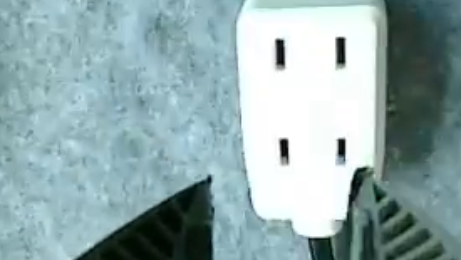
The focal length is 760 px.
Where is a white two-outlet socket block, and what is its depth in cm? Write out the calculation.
Position in the image: (309, 103)
Edges: (240, 111), (384, 111)
Span in pixels = 384 − 240 = 144 px
True span ≈ 2.9 cm
Distance from the camera = focal length × true span / span in pixels = 760 × 2.9 / 144 = 15.3 cm
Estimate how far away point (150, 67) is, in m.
0.17
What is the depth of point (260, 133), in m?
0.15
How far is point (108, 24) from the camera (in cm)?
17.3
